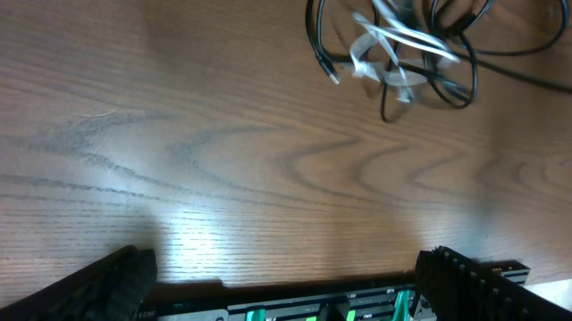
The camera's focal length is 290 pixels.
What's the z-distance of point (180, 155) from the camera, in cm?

28.5 centimetres

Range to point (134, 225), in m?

0.287 metres

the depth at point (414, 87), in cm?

36.7 centimetres

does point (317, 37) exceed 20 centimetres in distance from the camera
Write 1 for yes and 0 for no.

1

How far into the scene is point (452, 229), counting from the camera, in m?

0.475 metres

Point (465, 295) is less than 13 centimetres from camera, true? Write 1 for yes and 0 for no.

1

